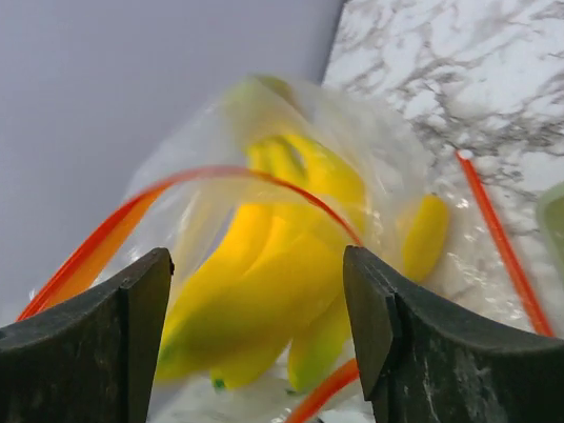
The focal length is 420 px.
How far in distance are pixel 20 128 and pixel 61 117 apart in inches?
2.28

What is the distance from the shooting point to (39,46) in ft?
1.939

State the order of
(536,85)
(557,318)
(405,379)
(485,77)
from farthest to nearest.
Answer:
1. (485,77)
2. (536,85)
3. (557,318)
4. (405,379)

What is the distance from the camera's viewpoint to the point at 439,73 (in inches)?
21.55

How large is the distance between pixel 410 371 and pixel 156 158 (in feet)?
2.112

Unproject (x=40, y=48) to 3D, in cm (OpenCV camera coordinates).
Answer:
(-35.4, -23.8, 59.2)

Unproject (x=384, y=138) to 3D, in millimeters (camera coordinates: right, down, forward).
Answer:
(150, -107, 605)

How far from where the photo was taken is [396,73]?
0.620 metres

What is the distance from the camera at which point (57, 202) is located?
2.046 ft

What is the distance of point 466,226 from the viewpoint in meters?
0.454

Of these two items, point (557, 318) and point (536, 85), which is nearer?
point (557, 318)

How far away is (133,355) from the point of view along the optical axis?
0.343 ft

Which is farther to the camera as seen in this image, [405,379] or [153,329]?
[153,329]

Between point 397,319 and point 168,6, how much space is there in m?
0.718

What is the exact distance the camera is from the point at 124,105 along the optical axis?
0.656 metres

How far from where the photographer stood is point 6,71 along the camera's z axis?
574 mm

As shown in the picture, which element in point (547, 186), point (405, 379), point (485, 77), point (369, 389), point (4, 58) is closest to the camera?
point (405, 379)

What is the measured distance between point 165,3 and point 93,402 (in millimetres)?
717

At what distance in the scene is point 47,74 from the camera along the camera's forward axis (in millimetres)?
600

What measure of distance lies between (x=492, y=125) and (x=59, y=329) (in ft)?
1.594

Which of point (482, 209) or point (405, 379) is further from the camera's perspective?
point (482, 209)

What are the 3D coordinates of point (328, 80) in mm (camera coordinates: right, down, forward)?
(88, -248, 780)

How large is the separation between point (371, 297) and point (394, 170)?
488mm
